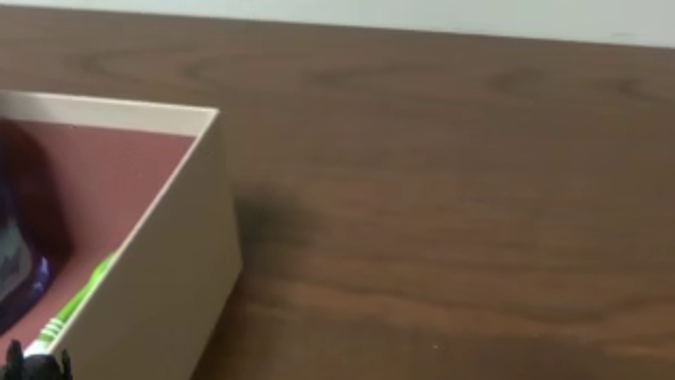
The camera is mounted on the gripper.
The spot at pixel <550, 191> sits 15.7 inches from the camera.
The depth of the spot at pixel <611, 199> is 15.3 inches.
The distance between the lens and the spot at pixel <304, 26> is 24.1 inches.
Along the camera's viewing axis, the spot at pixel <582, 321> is 12.4 inches out.
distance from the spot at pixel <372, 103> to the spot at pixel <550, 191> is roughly 6.0 inches
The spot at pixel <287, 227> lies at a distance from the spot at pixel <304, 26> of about 11.0 inches.
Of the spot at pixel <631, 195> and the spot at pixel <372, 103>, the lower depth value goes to the spot at pixel <631, 195>.
